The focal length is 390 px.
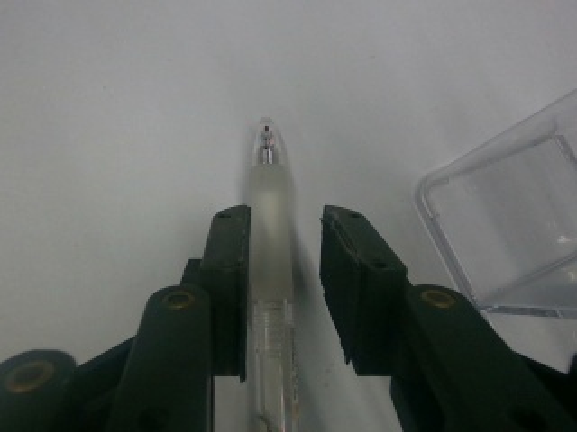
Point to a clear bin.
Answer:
(540,224)

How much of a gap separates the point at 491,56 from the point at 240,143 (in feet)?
0.306

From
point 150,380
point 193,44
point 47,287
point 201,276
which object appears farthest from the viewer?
point 193,44

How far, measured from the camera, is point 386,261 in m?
0.075

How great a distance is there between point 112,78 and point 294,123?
0.060 meters

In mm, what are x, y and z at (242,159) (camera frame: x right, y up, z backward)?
(-15, 18, -122)

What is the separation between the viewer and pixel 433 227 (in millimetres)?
127

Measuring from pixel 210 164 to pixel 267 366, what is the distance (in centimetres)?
6.2

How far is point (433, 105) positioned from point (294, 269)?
0.072 m

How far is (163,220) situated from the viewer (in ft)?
0.377

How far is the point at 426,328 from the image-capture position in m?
0.063

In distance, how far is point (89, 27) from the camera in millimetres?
123

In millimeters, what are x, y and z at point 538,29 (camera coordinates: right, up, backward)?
(88, 66, -147)

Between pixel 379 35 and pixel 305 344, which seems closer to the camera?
pixel 305 344

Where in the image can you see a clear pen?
(267, 224)

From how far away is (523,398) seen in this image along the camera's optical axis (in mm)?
51

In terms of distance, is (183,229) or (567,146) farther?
(567,146)

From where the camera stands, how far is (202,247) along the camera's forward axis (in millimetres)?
115

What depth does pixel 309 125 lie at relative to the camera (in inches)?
5.03
